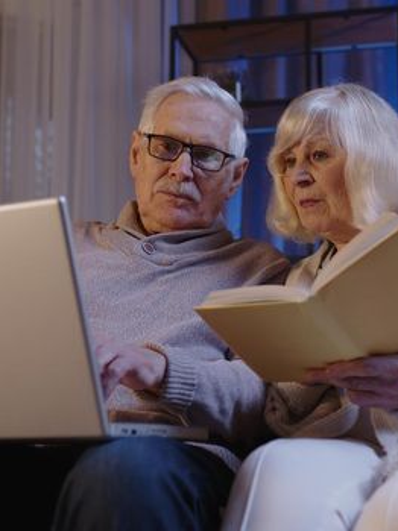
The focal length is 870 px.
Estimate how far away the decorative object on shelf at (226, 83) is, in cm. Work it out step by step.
Edges: (211, 73), (243, 100)
True span ≈ 11.3 cm
Apparent span = √((243 − 211)² + (100 − 73)²) = 42 px
Distance from the camera = focal length × true span / apparent span = 870 × 11.3 / 42 = 234.1 cm
